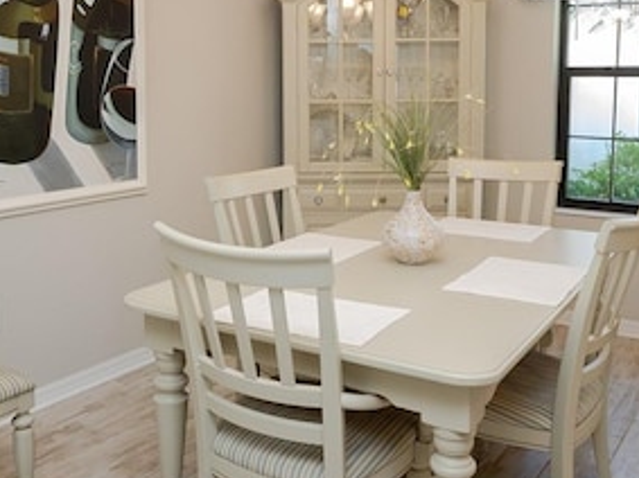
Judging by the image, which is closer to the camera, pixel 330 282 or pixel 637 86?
pixel 330 282

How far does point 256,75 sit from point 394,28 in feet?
2.58

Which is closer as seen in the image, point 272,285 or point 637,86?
point 272,285

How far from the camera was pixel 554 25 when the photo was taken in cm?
401

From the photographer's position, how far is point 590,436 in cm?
246

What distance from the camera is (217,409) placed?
191cm

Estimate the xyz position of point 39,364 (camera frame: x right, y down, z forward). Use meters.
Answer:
(-1.14, 0.50, 3.14)

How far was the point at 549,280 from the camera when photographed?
2288 millimetres

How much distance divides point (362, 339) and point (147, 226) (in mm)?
1976

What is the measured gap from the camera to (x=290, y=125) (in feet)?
13.5

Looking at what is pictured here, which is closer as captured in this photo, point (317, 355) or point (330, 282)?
point (330, 282)

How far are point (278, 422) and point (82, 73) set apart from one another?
1.90 metres

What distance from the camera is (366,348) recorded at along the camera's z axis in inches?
69.6

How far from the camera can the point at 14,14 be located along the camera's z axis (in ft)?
9.09

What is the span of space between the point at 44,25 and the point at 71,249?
0.93 meters

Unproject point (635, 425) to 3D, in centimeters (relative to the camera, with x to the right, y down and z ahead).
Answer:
(121, 70, 309)

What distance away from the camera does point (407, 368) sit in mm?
1672

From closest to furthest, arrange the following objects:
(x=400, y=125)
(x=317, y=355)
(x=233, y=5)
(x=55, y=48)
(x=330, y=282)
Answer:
(x=330, y=282) → (x=317, y=355) → (x=400, y=125) → (x=55, y=48) → (x=233, y=5)

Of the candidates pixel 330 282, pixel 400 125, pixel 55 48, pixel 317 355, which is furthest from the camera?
pixel 55 48

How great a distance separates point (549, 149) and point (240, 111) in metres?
1.68

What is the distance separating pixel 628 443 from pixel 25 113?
2576 mm

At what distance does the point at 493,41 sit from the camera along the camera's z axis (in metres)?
4.18

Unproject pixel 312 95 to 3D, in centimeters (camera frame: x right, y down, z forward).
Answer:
(-4, -79, 411)
